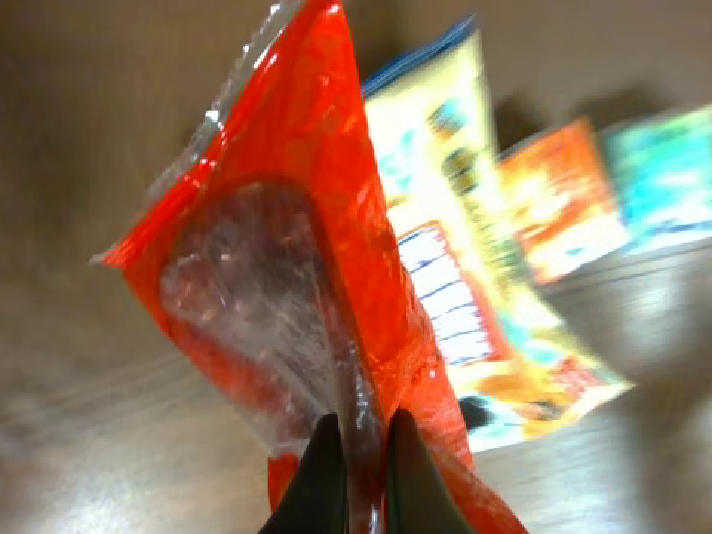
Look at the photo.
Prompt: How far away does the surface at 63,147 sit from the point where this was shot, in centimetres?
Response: 25.7

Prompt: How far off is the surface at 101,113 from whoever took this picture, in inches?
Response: 10.1

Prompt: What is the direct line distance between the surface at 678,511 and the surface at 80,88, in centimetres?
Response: 50.9

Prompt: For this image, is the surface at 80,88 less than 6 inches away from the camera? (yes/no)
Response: no

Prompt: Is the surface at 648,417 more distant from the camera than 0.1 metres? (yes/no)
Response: yes

